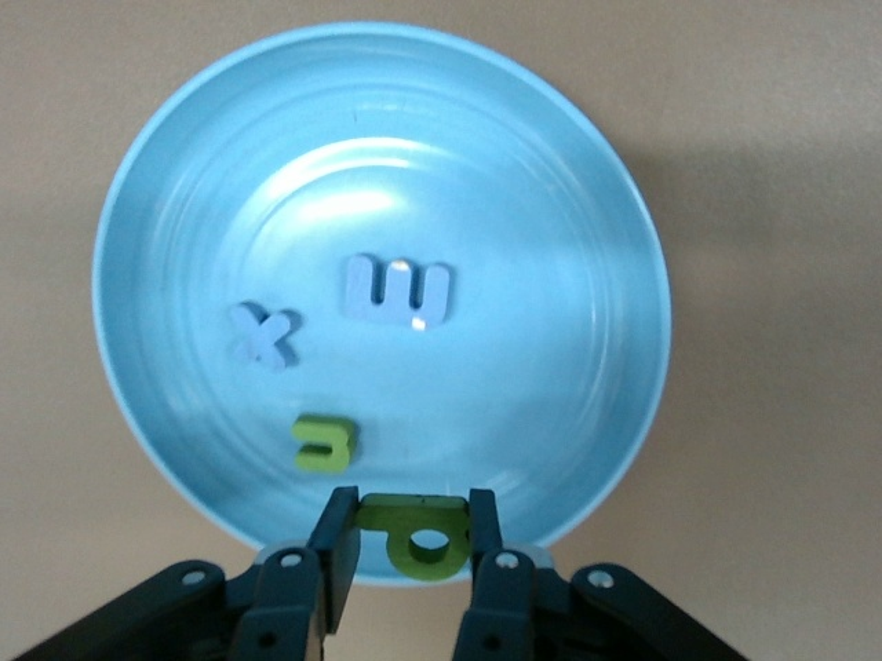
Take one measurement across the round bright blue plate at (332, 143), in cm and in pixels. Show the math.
True span ≈ 19.1 cm
Edge pixels: (94, 286), (666, 283)
Span in pixels = √((666 − 94)² + (286 − 283)²) = 572 px
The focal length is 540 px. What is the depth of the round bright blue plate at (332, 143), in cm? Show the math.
Distance = focal length × true span / span in pixels = 540 × 19.1 / 572 = 18.0 cm
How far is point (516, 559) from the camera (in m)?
0.117
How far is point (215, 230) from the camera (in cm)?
19.4
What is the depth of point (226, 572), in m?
0.252
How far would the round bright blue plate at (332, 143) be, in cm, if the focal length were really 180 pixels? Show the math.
Distance = focal length × true span / span in pixels = 180 × 19.1 / 572 = 6.0 cm
